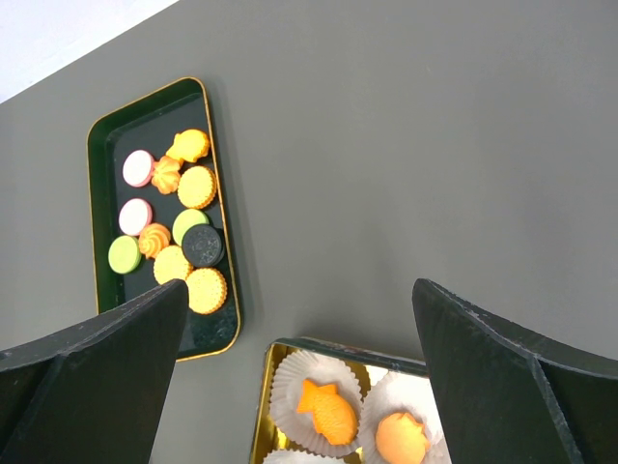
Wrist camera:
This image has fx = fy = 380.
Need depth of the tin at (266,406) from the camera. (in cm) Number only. 32.7
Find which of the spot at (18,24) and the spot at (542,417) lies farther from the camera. spot at (18,24)
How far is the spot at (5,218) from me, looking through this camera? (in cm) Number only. 54.8
